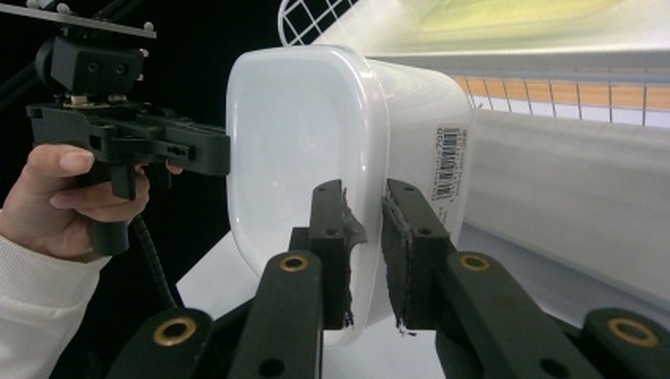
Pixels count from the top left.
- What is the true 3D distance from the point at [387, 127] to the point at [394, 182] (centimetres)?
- 1.8 cm
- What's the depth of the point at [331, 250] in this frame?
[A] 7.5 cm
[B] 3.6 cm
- A
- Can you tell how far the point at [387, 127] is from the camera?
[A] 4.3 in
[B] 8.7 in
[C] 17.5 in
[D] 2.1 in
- A
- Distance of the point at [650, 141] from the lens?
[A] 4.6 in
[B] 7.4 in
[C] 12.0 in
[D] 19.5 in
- C
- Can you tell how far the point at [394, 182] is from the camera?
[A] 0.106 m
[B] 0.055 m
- A
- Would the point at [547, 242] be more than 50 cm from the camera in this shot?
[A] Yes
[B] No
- B
